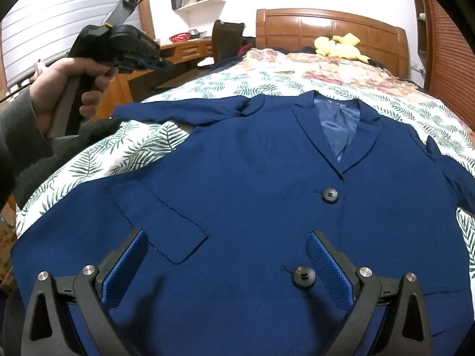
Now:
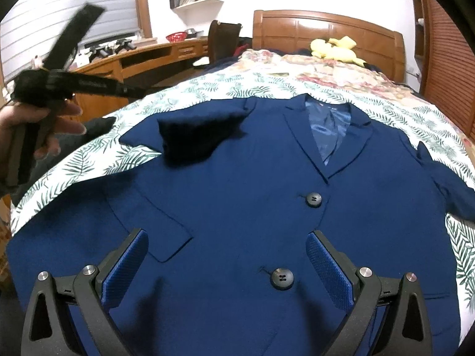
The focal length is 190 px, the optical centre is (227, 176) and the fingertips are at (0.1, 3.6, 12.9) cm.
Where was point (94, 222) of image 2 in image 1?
[102, 223]
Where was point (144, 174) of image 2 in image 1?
[154, 174]
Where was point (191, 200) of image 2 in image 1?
[205, 199]
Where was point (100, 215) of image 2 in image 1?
[108, 216]
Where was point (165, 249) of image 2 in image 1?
[179, 250]
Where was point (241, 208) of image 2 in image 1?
[257, 205]
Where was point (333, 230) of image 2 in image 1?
[351, 226]
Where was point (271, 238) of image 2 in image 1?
[290, 235]
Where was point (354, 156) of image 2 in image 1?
[366, 151]
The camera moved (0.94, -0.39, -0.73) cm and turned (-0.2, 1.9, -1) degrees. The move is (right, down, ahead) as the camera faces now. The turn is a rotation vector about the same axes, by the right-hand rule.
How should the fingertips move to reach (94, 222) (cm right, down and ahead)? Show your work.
Match in image 1: (102, 223)
Lens distortion: too large to triangulate
Estimated depth ≈ 17.2 cm
Right of the camera ≈ -15.0 cm
Down from the camera ≈ 5.2 cm
From the fingertips = (right, down, depth) - fingertips = (-15.0, 5.2, 17.2) - (0.1, 3.6, 12.9) = (-15.1, 1.6, 4.3) cm
Is that point where the fingertips would close? no
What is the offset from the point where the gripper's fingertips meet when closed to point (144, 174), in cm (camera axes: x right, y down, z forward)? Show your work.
Match in image 1: (154, 174)
Lens distortion: small
With the camera's turn undone = (154, 174) rotated by (0.2, -1.9, 1) degrees = (147, 172)
Shift in x = 147 - 144 = 3 px, too small to triangulate
Estimated depth ≈ 24.5 cm
Right of the camera ≈ -11.5 cm
Down from the camera ≈ -0.2 cm
From the fingertips = (right, down, depth) - fingertips = (-11.5, -0.2, 24.5) - (0.1, 3.6, 12.9) = (-11.6, -3.8, 11.6) cm
Is that point where the fingertips would close? no
